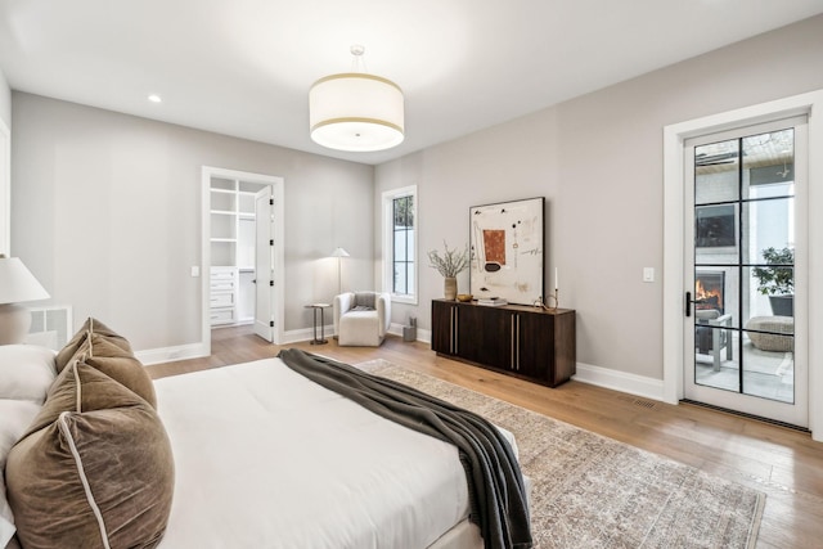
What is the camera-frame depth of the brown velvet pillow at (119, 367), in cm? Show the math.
Edges: (83, 346), (156, 396)
Actual size parallel to the image plane: about 32.1 cm
Size in pixels = sqrt((156 - 83)^2 + (396 - 346)^2) = 88 px
Focal length: about 380 px
Depth = focal length * actual size / size in pixels = 380 * 32.1 / 88 = 138.6 cm
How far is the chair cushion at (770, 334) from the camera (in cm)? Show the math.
Edges: (747, 334), (794, 334)
Actual size parallel to the image plane: about 35.0 cm
Size in pixels = 794 - 747 = 47 px
Depth = focal length * actual size / size in pixels = 380 * 35.0 / 47 = 283.0 cm
